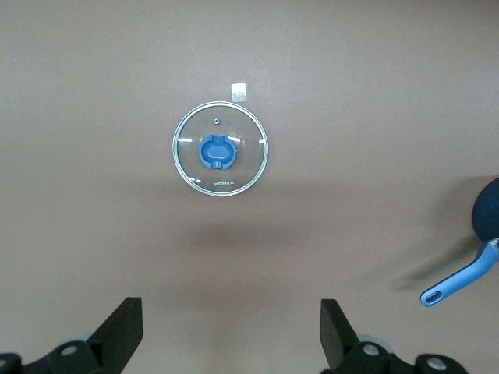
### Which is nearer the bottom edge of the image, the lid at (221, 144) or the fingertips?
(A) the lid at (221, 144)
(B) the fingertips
(B) the fingertips

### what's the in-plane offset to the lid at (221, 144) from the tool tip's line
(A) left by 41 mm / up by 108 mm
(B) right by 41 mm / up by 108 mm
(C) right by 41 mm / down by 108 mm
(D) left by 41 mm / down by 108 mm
(A) left by 41 mm / up by 108 mm

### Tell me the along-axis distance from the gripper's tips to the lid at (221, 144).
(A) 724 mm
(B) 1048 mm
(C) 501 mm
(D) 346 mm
(D) 346 mm

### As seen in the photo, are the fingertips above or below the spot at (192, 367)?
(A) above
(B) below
(A) above

